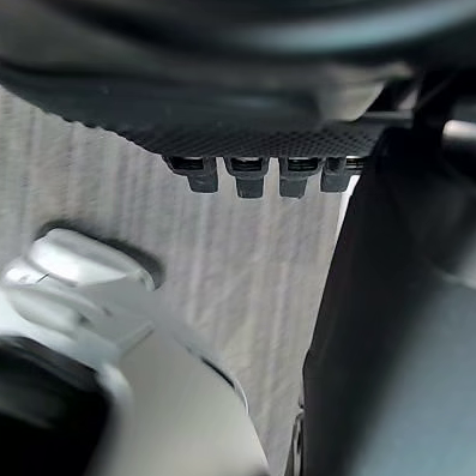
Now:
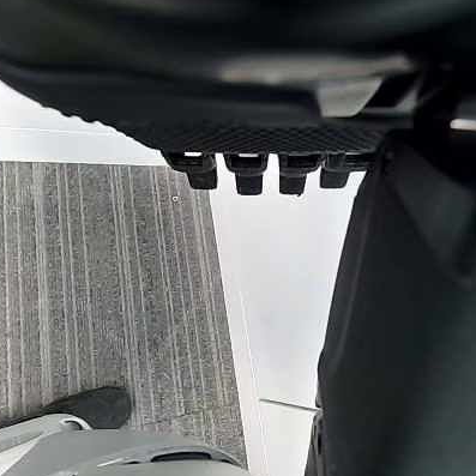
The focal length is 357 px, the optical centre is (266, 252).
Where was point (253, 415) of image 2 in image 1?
hidden
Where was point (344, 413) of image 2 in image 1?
on the gripper
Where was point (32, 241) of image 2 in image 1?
hidden
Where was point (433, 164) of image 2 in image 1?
on the gripper
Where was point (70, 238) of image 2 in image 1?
hidden
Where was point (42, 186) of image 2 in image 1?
hidden
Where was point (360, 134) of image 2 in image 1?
on the gripper
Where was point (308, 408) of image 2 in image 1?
hidden
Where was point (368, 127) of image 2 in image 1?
on the gripper
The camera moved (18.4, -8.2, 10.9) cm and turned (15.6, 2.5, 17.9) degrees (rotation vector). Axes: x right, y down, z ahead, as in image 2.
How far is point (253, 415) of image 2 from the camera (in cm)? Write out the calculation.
Match in image 1: hidden, so can't triangulate
Estimated depth: about 55.0 cm
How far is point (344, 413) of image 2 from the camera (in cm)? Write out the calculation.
Match in image 1: it moves with the camera, so can't triangulate
Estimated depth: about 6.0 cm
